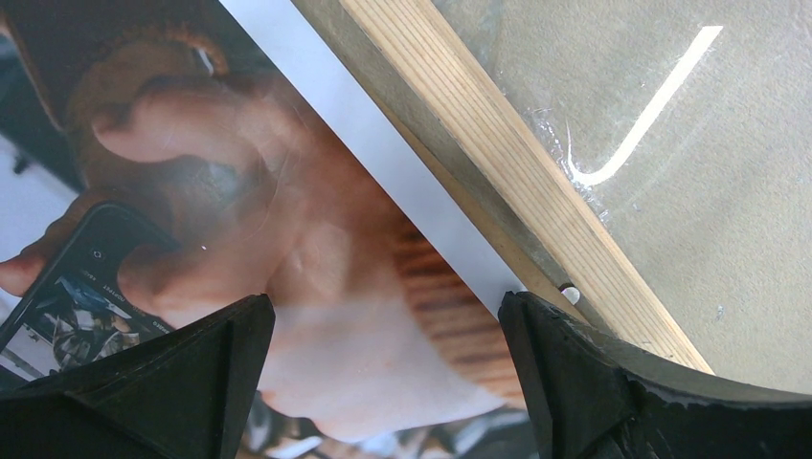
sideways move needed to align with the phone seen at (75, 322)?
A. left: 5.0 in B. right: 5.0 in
A
